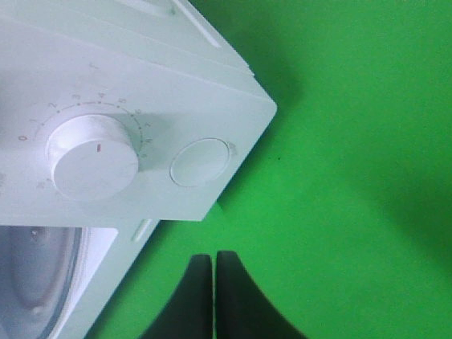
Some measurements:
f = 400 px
Operator: How wide is the round knob seen at <92, 157> from the gripper's point of view? Give it in millimetres.
Robot: 34
Operator: How far from the camera would you say the round knob seen at <92, 157> is? Give it in millimetres.
Robot: 163
Operator: What distance is there between the white microwave seen at <147, 63> and the round knob seen at <92, 157>? Give it in millimetres.
Robot: 44
